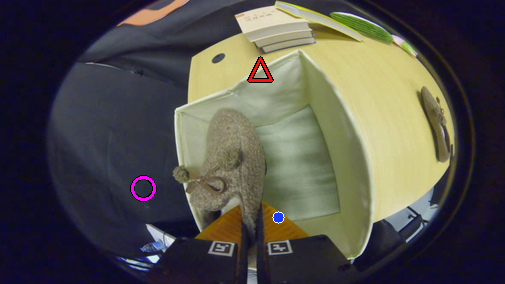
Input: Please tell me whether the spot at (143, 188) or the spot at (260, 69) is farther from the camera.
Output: the spot at (143, 188)
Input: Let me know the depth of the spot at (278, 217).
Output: 99 millimetres
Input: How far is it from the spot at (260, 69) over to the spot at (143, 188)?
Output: 742 millimetres
